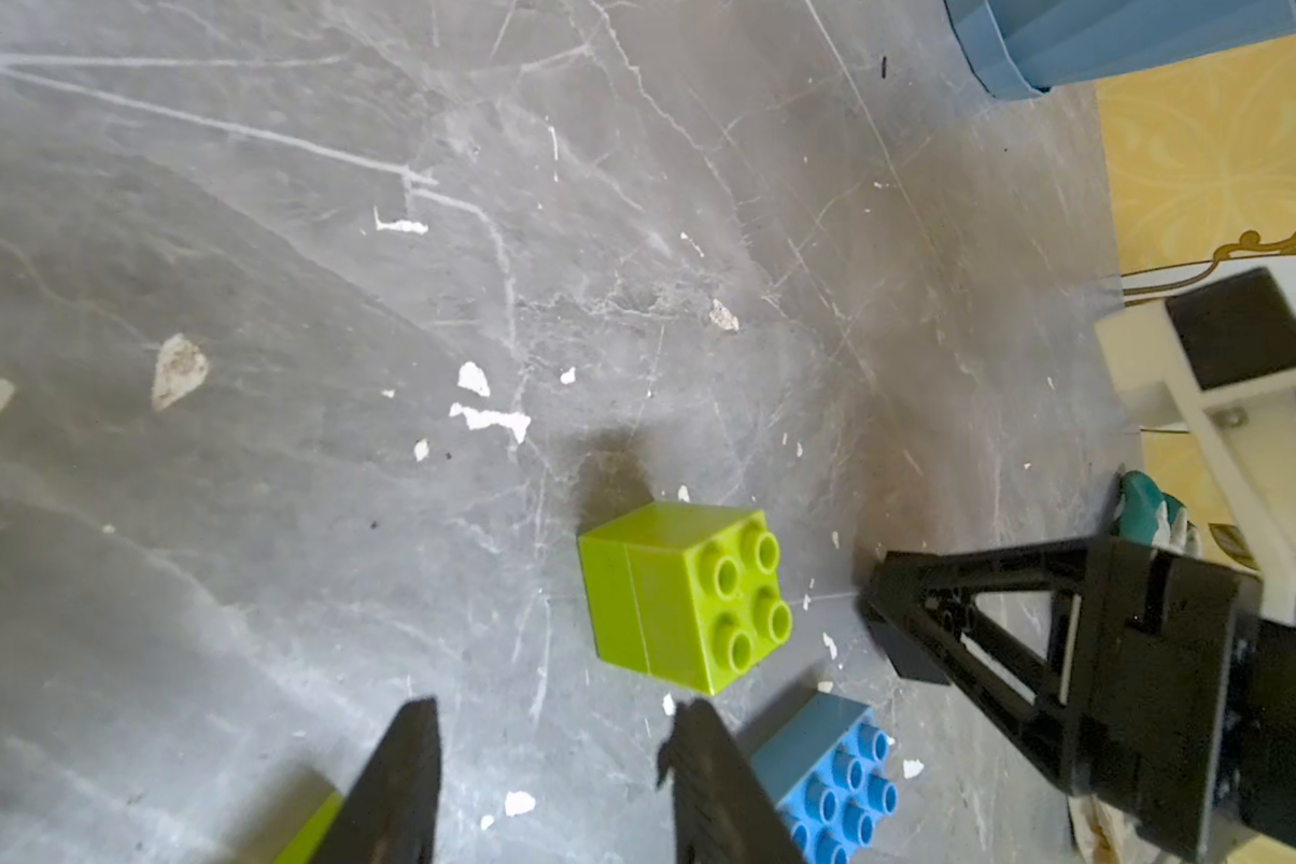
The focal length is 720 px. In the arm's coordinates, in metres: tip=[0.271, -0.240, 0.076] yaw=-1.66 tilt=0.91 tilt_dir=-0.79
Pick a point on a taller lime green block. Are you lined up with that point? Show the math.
Taller lime green block: pixel (680, 564)
Going straight down, the gripper lands at: (329, 646)
Error right in the image ≈ 0.066 m
Error up in the image ≈ 0.014 m
Image right, in the arm's axes = (cos(yaw), sin(yaw)) = (cos(-1.66), sin(-1.66)) = (-0.089, -0.996)
Image up, in the arm's axes = (-sin(yaw), cos(yaw)) = (0.996, -0.089)
Move = error right × image right + error up × image up = 0.066 × (-0.089, -0.996) + 0.014 × (0.996, -0.089) = (0.008, -0.067) m
New position = tip + move = (0.271, -0.240) + (0.008, -0.067) = (0.279, -0.307) m
Length of the move = √(0.008² + (-0.067)²) = 0.067 m
Lined up (within 0.02 m)? 0.067 ≥ 0.02, so no
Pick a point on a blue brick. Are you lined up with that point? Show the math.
Blue brick: pixel (816, 766)
Going straight down, the gripper lands at: (329, 646)
Error right in the image ≈ 0.145 m
Error up in the image ≈ -0.048 m
Image right, in the arm's axes = (cos(yaw), sin(yaw)) = (cos(-1.66), sin(-1.66)) = (-0.089, -0.996)
Image up, in the arm's axes = (-sin(yaw), cos(yaw)) = (0.996, -0.089)
Move = error right × image right + error up × image up = 0.145 × (-0.089, -0.996) + (-0.048) × (0.996, -0.089) = (-0.061, -0.140) m
New position = tip + move = (0.271, -0.240) + (-0.061, -0.140) = (0.210, -0.380) m
Length of the move = √((-0.061)² + (-0.140)²) = 0.153 m
Lined up (within 0.02 m)? 0.153 ≥ 0.02, so no
